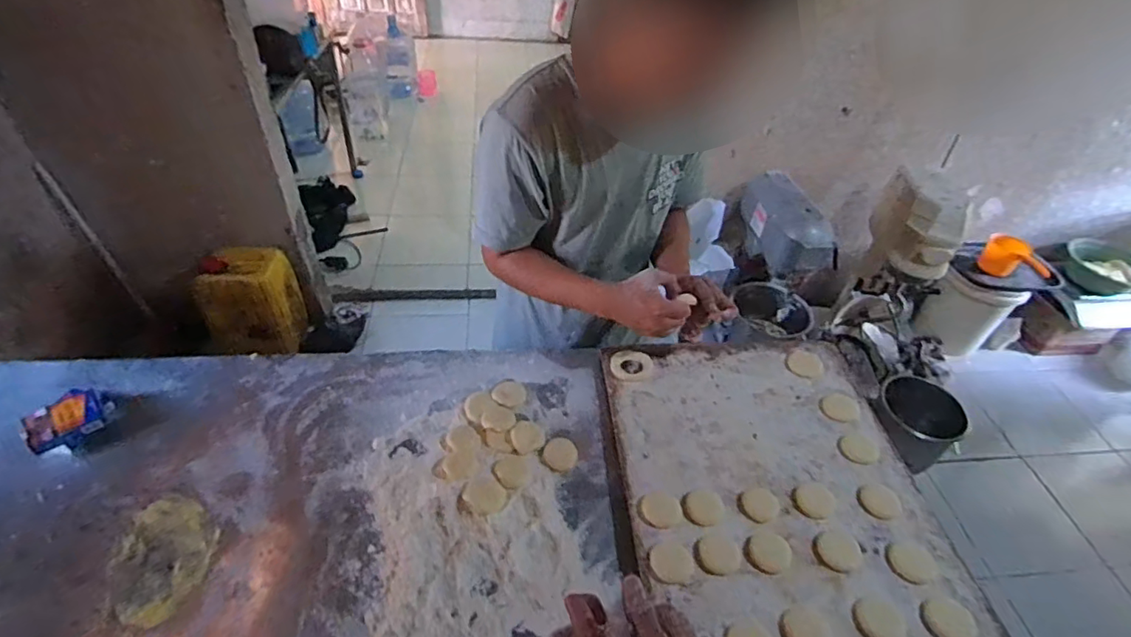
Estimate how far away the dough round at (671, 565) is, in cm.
69.7
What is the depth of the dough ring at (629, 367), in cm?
93.1
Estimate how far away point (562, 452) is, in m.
0.821
